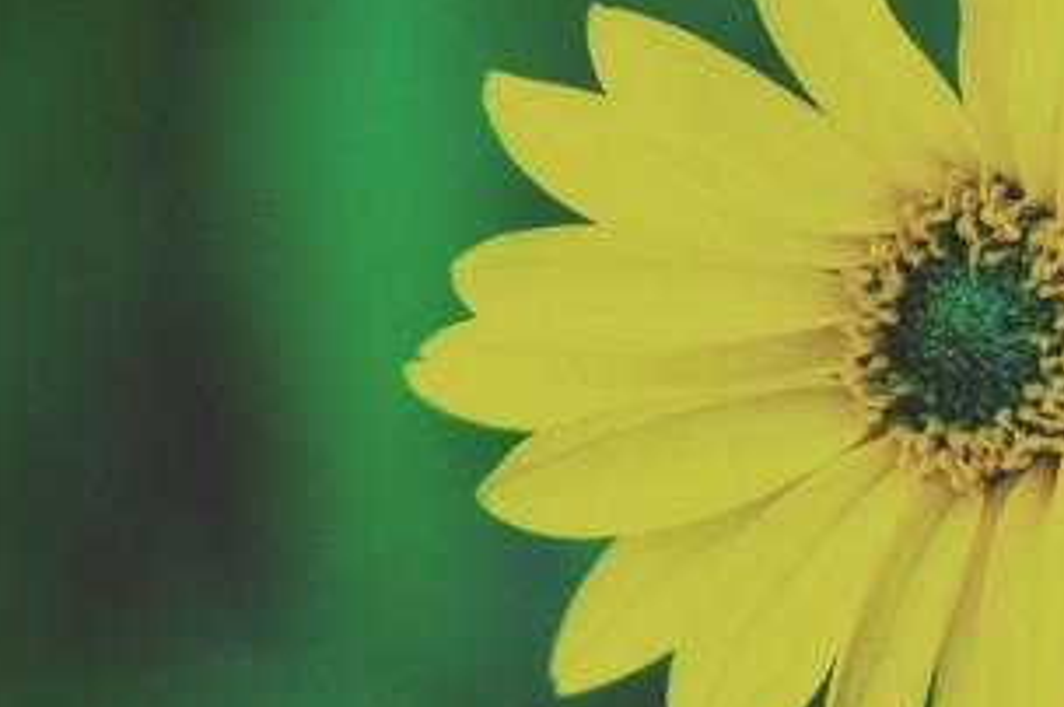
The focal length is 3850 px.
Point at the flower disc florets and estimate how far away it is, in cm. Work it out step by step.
Pixel: (981, 330)
Edges: (960, 491), (1002, 176)
Apparent size = √((1002 - 960)² + (491 - 176)²) = 318 px
Physical size ≈ 1.6 cm
Depth = focal length × physical size / apparent size = 3850 × 1.6 / 318 = 19.4 cm
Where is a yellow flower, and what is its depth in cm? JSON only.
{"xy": [936, 358], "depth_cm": 19.5}
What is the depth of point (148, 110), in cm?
34.3
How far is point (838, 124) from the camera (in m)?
0.189
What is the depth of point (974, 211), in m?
0.190
